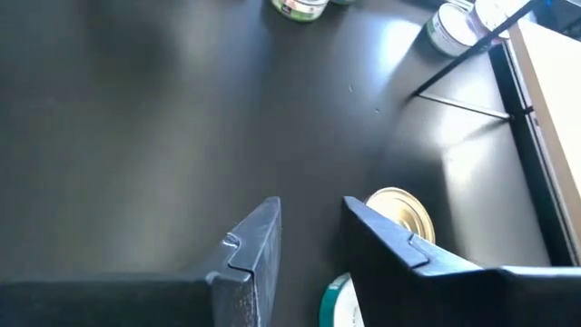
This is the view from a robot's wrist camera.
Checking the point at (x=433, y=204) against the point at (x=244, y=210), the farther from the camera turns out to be the point at (x=433, y=204).
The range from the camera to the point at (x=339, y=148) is 35.8 cm.
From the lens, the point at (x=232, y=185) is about 29.9 cm away.
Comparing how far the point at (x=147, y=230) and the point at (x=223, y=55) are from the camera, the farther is the point at (x=223, y=55).
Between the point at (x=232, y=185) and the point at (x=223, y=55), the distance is 16.0 cm.
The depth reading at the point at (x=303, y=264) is 29.5 cm.
